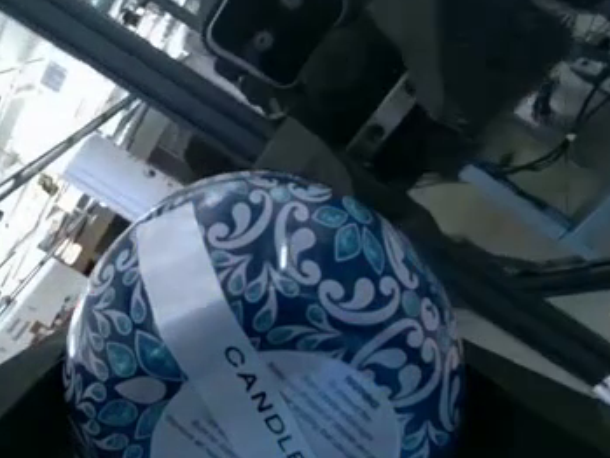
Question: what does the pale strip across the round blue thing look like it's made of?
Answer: paper, like a label

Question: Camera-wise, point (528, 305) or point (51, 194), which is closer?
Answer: point (528, 305)

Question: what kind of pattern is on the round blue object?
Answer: it has pale swirls and teal leaf or petal shapes on a dark blue background.

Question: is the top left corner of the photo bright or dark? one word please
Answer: bright

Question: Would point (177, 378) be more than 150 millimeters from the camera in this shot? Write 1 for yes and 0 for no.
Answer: 0

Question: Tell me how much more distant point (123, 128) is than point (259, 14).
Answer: 4796 millimeters

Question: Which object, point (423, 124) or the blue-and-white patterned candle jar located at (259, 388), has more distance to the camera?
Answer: point (423, 124)

